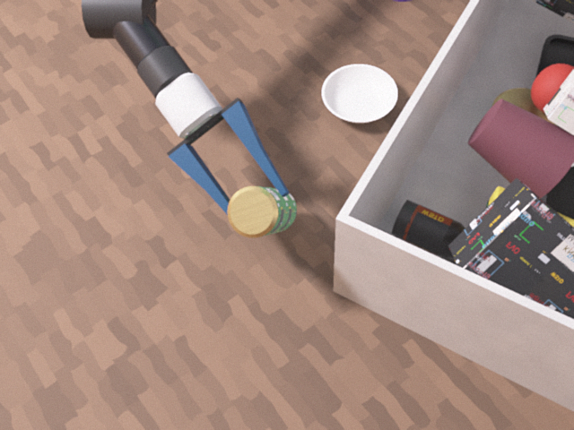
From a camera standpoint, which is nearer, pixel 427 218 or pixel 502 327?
pixel 502 327

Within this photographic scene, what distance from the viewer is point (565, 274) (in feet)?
2.083

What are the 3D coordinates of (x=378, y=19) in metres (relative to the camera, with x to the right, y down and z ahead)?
(0.139, -0.299, 1.000)

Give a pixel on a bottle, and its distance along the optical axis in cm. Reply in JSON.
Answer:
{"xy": [427, 228], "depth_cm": 75.9}

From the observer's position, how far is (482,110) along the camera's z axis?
89.8 centimetres

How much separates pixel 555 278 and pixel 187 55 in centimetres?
61.2

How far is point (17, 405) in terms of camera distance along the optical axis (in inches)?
28.44

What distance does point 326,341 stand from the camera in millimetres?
743

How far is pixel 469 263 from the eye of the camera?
63.6 cm

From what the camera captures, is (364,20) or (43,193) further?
(364,20)

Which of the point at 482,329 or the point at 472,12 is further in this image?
the point at 472,12

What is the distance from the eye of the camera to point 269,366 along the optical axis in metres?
0.732

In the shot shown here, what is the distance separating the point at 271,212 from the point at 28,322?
33.4 centimetres

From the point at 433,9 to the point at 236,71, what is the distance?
32.0 cm

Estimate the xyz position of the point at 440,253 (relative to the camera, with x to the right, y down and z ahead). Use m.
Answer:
(0.179, 0.044, 0.762)

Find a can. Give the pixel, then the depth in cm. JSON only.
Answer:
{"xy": [260, 211], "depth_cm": 66.5}

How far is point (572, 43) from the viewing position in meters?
0.945

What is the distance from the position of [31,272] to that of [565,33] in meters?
0.813

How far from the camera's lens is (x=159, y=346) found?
29.52 inches
